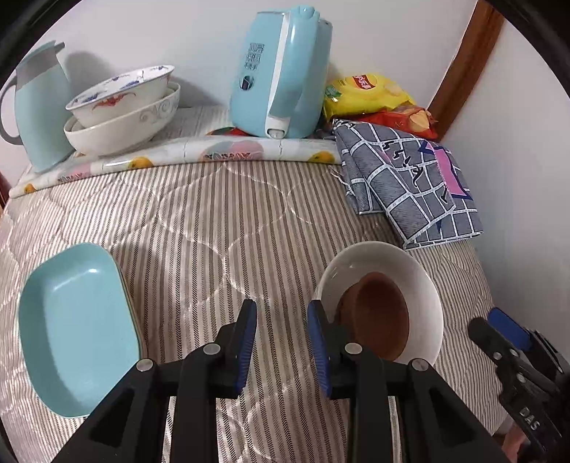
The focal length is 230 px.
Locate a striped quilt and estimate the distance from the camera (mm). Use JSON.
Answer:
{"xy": [220, 214], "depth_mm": 233}

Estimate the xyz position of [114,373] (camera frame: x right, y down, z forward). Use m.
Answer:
(-0.141, 0.113, 0.116)

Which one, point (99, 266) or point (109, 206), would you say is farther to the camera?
point (109, 206)

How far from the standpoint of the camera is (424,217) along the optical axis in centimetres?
21.5

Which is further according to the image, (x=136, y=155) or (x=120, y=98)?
(x=136, y=155)

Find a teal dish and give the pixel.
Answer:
(78, 328)

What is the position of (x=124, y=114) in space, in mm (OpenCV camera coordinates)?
(-202, -155, 204)

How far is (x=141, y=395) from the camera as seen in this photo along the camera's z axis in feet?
0.148

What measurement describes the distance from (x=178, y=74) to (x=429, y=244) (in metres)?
0.510

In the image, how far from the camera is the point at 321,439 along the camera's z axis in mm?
126

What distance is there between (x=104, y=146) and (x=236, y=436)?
34.7cm

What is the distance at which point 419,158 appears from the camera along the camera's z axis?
29.1 cm

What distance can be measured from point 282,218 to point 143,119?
0.709 ft

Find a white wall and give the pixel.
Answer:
[175, 29]

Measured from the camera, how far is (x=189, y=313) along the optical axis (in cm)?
17.1

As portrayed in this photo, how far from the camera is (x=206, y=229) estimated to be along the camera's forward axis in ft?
0.725

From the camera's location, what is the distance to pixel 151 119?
0.224 metres

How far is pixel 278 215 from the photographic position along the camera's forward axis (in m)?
0.248

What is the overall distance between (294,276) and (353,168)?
0.158 m

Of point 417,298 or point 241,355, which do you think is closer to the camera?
point 241,355
